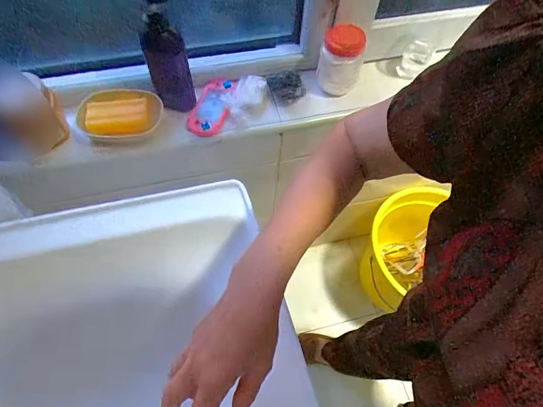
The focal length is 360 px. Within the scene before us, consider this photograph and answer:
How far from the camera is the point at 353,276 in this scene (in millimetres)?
1273

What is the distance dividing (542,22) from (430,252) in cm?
18.5

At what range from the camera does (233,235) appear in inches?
17.79

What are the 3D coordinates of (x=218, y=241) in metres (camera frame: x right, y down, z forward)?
(-0.066, 0.048, 0.449)

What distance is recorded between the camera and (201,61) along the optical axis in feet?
2.358

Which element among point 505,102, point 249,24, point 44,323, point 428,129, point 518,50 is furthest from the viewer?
point 249,24

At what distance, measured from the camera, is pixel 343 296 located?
1.259 m

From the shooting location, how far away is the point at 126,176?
28.14 inches

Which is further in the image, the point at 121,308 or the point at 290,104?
the point at 290,104

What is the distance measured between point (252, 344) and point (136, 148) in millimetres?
480

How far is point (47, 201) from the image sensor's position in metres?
0.693

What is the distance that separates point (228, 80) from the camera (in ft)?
2.435

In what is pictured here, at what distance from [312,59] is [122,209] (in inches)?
20.42

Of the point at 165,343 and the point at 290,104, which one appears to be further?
the point at 290,104

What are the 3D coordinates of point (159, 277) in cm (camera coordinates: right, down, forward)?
(-13.6, 9.0, 43.9)

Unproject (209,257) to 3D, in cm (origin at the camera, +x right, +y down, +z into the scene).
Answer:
(-7.7, 6.8, 44.9)

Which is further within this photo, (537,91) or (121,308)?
(121,308)

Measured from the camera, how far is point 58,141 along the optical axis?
64.1 cm

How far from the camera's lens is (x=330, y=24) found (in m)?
0.702

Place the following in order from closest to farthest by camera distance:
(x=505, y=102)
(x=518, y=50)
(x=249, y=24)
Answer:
(x=518, y=50), (x=505, y=102), (x=249, y=24)

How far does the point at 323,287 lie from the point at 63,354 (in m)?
0.941

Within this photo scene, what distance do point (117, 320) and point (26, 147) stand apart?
0.389m

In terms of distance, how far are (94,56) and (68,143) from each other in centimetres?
17.6
